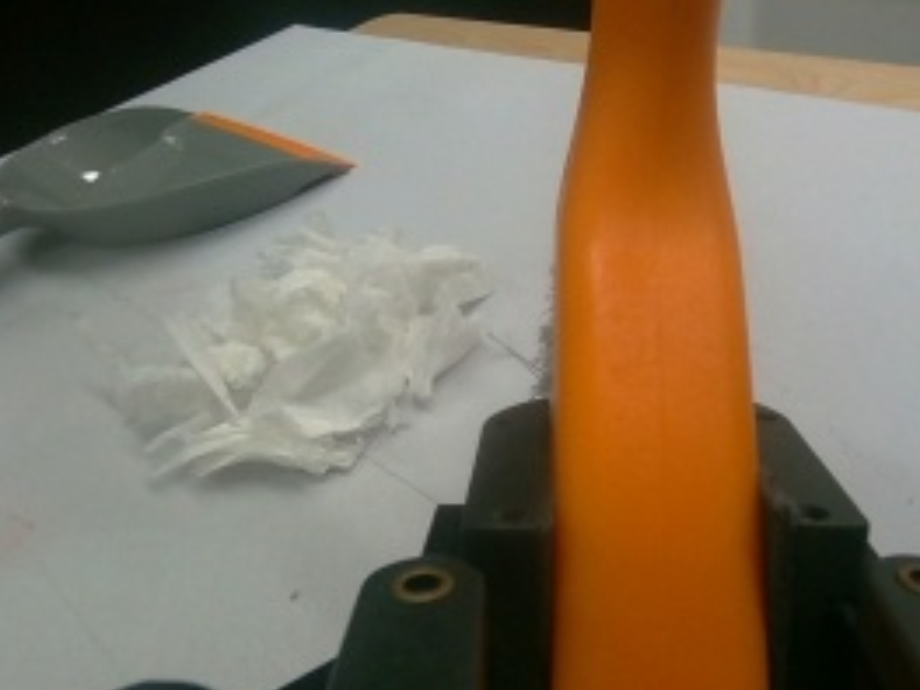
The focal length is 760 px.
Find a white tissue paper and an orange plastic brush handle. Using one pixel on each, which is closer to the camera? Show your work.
White tissue paper: at (309, 369), depth: about 25.7 cm
Orange plastic brush handle: at (659, 607), depth: about 7.6 cm
Depths: 7.6 < 25.7
Closer: orange plastic brush handle
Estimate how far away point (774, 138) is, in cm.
37.2
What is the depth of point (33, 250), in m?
0.408
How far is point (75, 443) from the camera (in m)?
0.282
